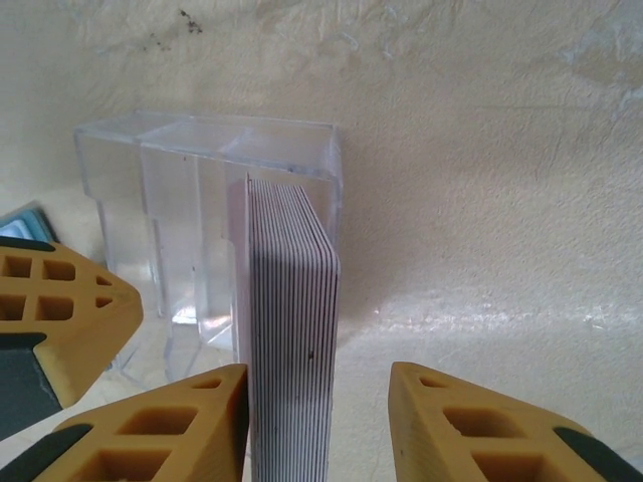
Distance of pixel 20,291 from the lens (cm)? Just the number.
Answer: 12.6
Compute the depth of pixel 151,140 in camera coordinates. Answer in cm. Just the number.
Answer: 16.9
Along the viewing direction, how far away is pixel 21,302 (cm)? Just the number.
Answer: 12.5
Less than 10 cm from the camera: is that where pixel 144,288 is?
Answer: no
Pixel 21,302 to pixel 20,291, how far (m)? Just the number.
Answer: 0.004
